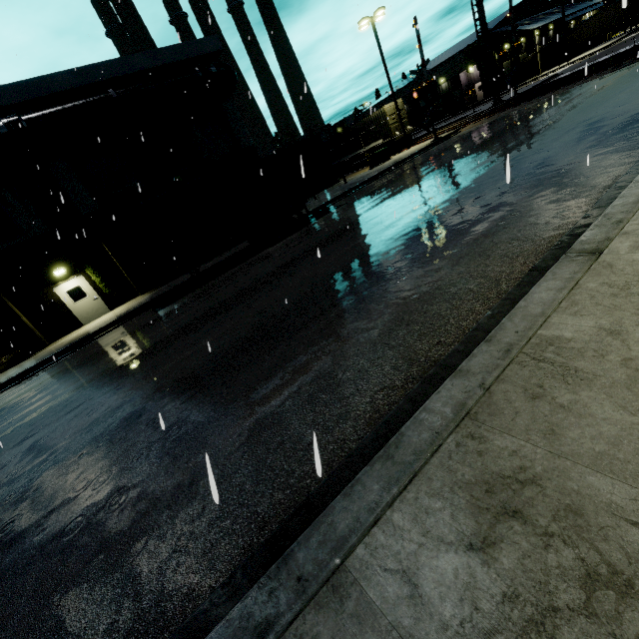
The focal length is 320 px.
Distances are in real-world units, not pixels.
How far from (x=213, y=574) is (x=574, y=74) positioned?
33.0 meters

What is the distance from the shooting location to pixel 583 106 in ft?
40.0

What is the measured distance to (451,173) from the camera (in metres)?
11.9

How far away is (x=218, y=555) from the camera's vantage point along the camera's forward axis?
8.24 ft

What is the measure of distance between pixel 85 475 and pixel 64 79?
1946cm

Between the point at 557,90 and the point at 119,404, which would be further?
the point at 557,90

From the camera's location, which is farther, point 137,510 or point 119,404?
point 119,404

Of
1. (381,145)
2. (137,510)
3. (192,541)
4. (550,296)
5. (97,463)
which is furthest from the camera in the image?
(381,145)

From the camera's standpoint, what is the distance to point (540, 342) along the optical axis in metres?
2.62

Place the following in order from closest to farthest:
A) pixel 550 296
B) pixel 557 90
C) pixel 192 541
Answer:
pixel 192 541, pixel 550 296, pixel 557 90

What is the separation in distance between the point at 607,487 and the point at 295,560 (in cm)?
174

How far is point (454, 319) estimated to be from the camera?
12.7 feet

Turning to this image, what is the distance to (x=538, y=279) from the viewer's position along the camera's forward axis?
3730mm

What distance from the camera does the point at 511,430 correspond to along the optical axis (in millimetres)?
2080

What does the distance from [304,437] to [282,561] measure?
1305mm

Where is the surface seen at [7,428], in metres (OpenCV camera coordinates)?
(-7.76, 2.72, 7.94)

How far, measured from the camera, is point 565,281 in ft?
10.3

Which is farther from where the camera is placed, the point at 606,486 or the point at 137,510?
the point at 137,510

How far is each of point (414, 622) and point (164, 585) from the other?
2.04 metres

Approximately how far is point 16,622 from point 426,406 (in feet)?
13.1

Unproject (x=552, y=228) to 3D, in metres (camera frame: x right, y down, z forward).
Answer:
(3.52, -1.38, 4.82)

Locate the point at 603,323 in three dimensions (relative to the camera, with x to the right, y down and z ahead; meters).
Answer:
(2.23, 0.04, 2.51)

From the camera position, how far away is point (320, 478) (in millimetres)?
2721
